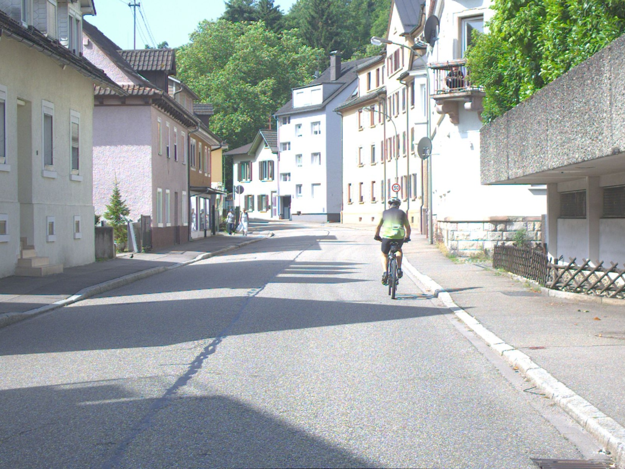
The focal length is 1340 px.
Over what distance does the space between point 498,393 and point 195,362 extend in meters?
3.42

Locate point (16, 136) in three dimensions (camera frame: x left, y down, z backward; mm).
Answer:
(6369, -2100, -28919)

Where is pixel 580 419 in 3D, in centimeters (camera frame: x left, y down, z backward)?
(-198, 136, -987)

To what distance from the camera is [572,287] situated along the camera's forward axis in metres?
22.6

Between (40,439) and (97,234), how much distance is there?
2820 cm

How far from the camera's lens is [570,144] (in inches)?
779

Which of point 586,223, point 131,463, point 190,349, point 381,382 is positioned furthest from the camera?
point 586,223

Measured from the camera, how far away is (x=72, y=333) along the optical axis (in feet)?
58.6

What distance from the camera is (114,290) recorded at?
2784 centimetres

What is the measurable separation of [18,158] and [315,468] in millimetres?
22258

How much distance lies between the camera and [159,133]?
1920 inches

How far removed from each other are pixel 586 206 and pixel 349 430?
67.6 feet

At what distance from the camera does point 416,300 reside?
22.7m

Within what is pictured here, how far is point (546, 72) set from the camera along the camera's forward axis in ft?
77.2

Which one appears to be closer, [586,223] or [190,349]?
[190,349]

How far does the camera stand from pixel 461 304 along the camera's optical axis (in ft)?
70.6

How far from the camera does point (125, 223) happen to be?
4682cm

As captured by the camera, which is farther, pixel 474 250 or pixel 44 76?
pixel 474 250

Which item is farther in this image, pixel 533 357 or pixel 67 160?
pixel 67 160

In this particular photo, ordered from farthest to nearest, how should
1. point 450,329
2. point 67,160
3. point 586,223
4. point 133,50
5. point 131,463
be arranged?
point 133,50, point 67,160, point 586,223, point 450,329, point 131,463

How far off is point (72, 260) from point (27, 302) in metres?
10.0

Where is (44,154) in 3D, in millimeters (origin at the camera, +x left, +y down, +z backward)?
(6252, -1841, -31293)

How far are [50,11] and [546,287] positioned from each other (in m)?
15.0
